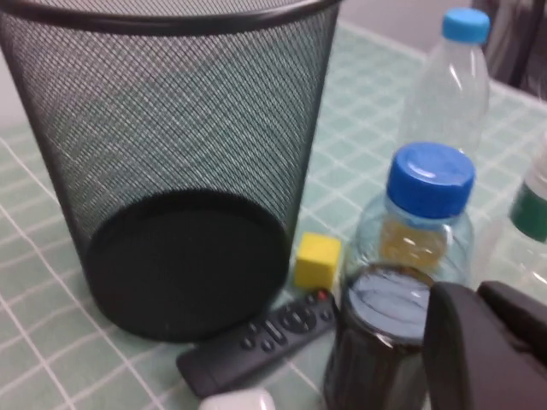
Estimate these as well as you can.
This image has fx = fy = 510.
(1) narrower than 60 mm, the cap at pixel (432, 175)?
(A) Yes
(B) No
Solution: A
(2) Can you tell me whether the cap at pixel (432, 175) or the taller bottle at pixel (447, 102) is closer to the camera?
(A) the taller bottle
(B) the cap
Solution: B
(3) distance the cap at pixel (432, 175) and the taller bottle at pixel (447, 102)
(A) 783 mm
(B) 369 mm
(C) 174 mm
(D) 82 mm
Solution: C
